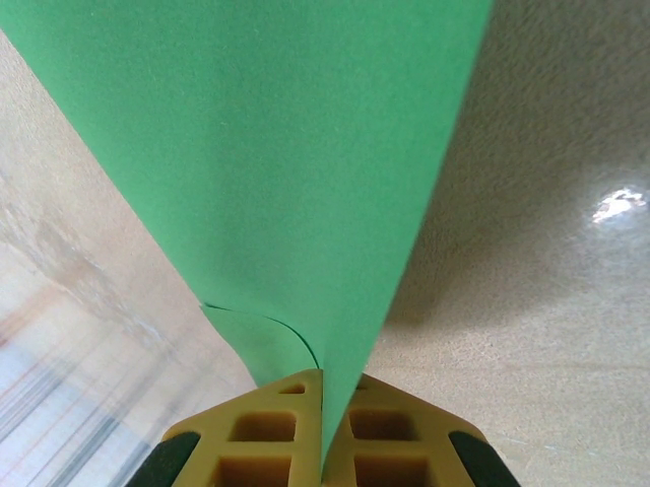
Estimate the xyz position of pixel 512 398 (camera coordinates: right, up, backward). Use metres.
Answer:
(0.044, -0.037, -0.092)

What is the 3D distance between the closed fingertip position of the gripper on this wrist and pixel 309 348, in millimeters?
27

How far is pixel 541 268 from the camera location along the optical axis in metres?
0.065

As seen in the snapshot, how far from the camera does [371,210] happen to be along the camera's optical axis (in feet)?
0.233

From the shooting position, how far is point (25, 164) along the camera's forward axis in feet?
0.441

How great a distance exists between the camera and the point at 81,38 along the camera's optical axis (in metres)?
0.075

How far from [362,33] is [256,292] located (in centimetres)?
7.8

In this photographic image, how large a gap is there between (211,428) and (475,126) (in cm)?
6.1

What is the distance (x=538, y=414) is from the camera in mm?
92

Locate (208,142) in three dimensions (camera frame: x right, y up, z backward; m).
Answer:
(-0.022, 0.019, -0.079)

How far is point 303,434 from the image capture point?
0.063 meters

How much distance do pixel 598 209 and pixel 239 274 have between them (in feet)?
0.274

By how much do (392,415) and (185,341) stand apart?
13.3cm

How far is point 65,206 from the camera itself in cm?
14.3

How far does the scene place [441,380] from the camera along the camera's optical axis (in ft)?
0.334

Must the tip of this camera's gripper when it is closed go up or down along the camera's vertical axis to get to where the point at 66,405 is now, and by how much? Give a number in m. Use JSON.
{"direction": "down", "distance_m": 0.225}

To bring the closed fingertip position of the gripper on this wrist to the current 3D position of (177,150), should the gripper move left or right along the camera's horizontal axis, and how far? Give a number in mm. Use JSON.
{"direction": "left", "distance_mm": 32}

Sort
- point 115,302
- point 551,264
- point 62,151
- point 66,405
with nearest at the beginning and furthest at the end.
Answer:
point 551,264
point 62,151
point 115,302
point 66,405

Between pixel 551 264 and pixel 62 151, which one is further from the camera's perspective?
pixel 62 151

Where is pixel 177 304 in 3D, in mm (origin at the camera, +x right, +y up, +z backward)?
(-56, -25, -155)

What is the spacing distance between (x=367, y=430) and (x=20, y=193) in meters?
0.160

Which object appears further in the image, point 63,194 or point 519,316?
point 63,194

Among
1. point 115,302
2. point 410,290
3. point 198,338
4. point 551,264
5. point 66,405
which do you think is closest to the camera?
point 551,264

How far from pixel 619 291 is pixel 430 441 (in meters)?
0.037

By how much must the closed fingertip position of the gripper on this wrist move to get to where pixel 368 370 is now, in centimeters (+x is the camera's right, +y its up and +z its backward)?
(1.3, -0.4, -2.3)

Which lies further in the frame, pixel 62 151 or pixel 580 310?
pixel 62 151

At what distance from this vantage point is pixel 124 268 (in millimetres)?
156
